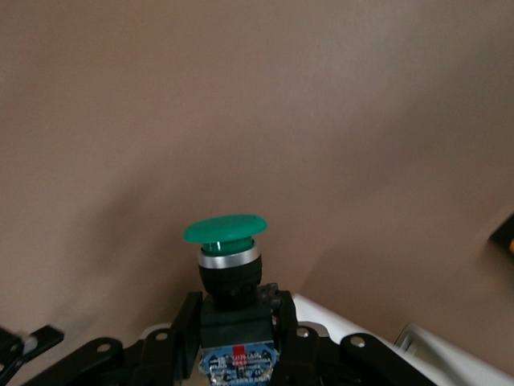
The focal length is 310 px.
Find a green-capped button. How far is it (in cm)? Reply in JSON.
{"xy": [226, 235], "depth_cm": 13.4}
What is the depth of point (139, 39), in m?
0.35
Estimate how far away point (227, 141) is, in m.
0.36
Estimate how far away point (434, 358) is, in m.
0.32
